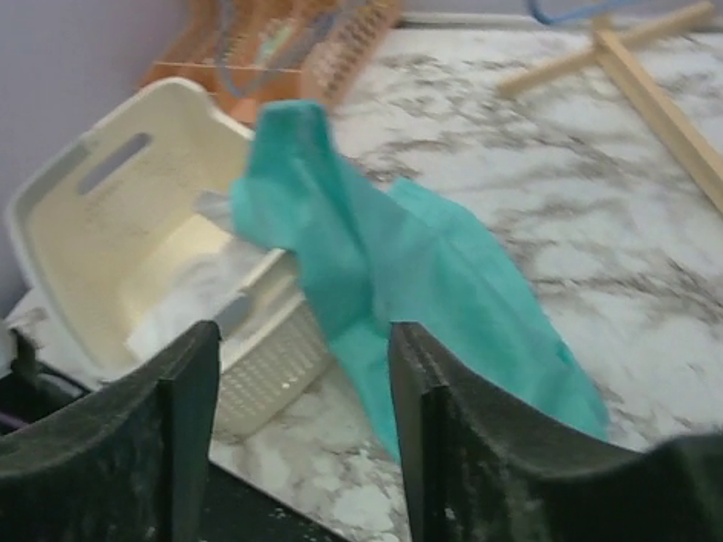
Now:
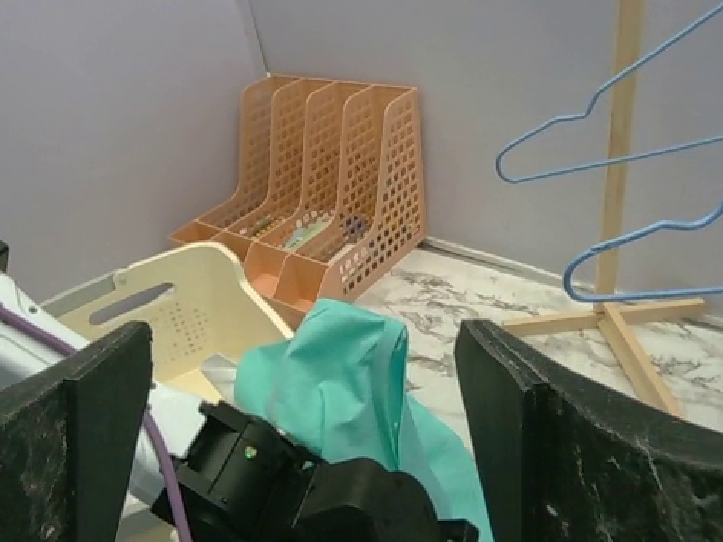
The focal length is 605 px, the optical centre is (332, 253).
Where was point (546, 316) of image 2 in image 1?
[541, 65]
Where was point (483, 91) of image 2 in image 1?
out of view
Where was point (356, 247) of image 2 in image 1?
[325, 44]
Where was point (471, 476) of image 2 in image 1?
[487, 245]
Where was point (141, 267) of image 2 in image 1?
[108, 124]
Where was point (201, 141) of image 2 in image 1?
out of view
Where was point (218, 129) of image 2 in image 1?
out of view
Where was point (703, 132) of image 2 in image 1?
out of view
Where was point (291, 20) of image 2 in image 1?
out of view
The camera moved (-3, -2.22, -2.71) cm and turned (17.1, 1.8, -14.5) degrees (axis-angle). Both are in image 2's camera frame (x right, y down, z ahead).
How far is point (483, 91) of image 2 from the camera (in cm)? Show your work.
Same point in image 1: out of view, so can't triangulate
Depth by eye ≈ 89.1 cm
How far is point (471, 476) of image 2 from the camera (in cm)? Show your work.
Same point in image 1: (487, 245)
Lens distortion: small
Without the rotation = (487, 245) rotated by (-17.1, -1.8, 14.5) degrees = (448, 467)
Disparity in x = 448 - 471 = -23 px
Pixels from centre = 448 - 332 = 116 px
Depth = (focal length * move right - pixels from centre * move ahead) / disparity = (605 * (-3) - 116 * (-2.71)) / (-23) = (-1815 - (-314.36)) / (-23) = -1500.64 / (-23) = 65.2 cm
